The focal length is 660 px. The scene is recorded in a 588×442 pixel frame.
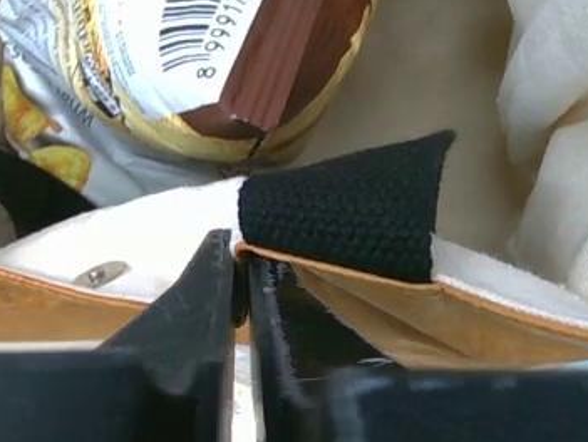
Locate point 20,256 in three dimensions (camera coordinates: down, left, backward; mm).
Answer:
(9, 69, -163)

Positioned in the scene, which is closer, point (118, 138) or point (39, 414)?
point (39, 414)

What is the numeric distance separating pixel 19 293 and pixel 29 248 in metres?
0.019

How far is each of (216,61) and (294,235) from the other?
0.236ft

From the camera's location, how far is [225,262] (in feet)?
0.397

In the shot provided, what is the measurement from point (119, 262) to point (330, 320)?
0.235 ft

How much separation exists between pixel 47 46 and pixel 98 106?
0.114 ft

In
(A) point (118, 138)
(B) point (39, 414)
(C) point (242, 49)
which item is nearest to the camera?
(B) point (39, 414)

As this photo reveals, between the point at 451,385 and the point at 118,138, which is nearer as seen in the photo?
the point at 451,385

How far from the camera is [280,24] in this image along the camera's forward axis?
17.5 centimetres

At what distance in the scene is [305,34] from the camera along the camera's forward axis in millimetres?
179

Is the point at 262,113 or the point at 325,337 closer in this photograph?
the point at 325,337

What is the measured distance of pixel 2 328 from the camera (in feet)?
0.550

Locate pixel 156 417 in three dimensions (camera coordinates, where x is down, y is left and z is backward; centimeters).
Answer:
(1.2, 0.8, -4.0)

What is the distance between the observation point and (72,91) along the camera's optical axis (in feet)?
0.760

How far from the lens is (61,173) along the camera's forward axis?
0.861 feet

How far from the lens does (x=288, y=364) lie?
0.254 ft

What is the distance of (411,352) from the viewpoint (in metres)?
0.141

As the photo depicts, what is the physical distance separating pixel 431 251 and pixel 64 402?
0.090 meters

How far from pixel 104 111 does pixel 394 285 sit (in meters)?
0.138

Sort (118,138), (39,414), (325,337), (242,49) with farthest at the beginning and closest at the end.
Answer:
(118,138) > (242,49) > (325,337) > (39,414)

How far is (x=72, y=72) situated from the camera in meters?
0.221

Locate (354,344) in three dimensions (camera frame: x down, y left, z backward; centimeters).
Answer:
(1.5, -0.7, -8.5)
